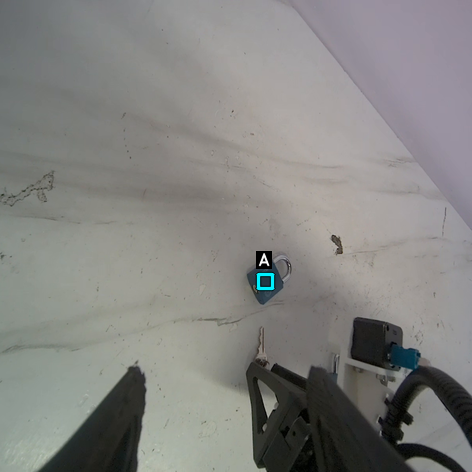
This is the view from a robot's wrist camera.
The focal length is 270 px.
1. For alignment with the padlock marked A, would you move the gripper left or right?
Right.
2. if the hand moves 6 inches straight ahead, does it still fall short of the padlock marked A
Yes.
